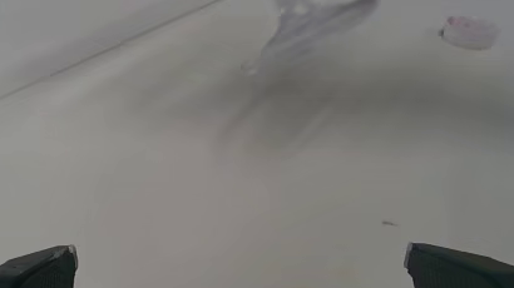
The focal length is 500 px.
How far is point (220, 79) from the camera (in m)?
0.32
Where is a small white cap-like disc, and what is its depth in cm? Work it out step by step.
Position in the image: (468, 31)
Edges: (440, 29), (496, 36)
Size in pixels = sqrt((496 - 440)**2 + (36 - 29)**2) = 56 px
Actual size ~ 4.7 cm
Depth = focal length * actual size / size in pixels = 500 * 4.7 / 56 = 42.0 cm
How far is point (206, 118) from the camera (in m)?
0.28
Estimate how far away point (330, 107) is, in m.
0.30
